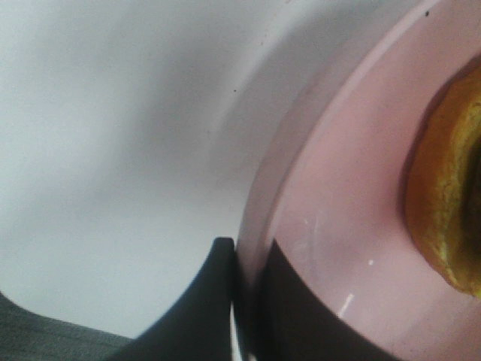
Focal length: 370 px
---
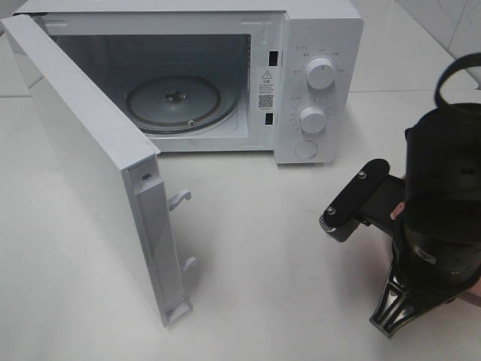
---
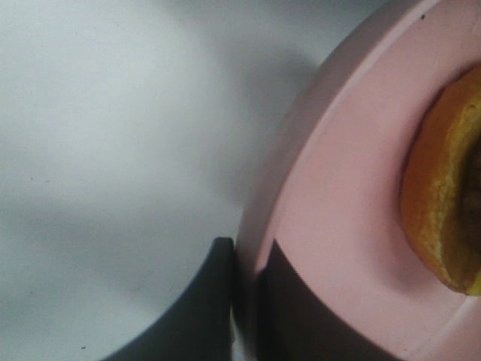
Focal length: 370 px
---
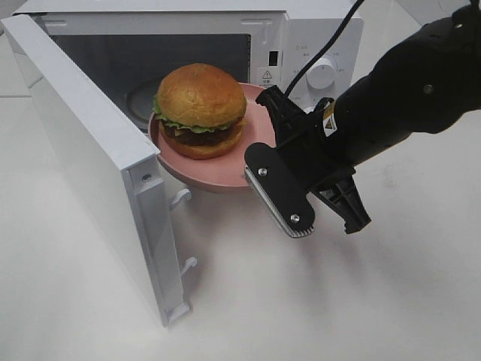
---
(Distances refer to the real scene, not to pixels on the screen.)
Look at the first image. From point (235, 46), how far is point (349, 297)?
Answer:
about 11.6 centimetres
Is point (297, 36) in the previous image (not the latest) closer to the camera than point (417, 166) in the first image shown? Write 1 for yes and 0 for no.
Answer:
0
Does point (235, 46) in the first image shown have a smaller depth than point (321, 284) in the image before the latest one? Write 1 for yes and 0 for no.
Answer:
0
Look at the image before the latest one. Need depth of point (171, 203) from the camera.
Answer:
about 23.5 centimetres
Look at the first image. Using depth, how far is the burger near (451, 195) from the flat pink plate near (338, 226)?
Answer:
about 4.1 centimetres
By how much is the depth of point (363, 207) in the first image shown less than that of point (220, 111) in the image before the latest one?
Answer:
10.0 centimetres
